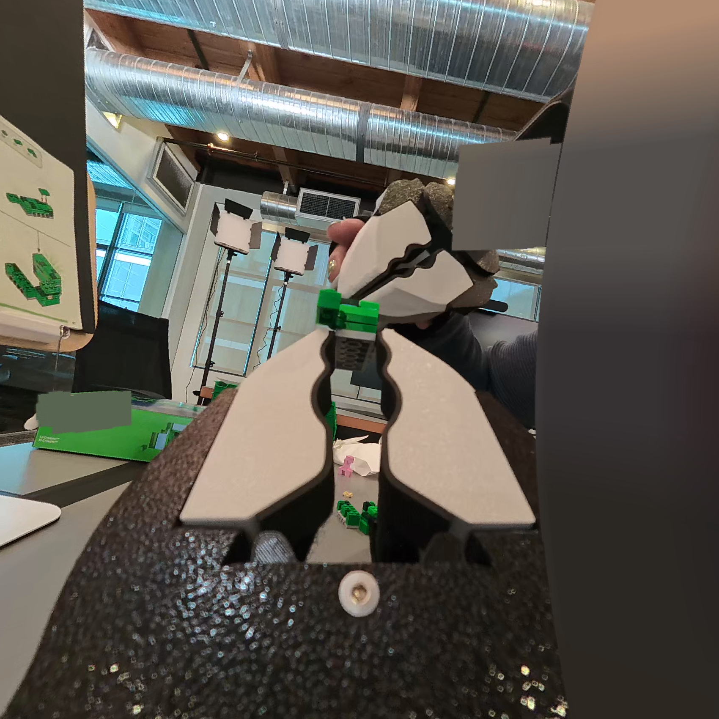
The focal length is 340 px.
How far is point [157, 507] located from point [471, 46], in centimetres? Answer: It comes to 261.9 centimetres.
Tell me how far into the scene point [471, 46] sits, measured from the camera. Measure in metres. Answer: Approximately 1.881 metres.
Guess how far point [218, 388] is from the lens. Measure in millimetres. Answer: The camera is 769 millimetres from point [218, 388].
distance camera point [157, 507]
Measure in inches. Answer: Approximately 2.5 inches.
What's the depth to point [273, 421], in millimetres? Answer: I'd estimate 85 millimetres.
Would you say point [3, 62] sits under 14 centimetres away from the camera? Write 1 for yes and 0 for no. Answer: 0
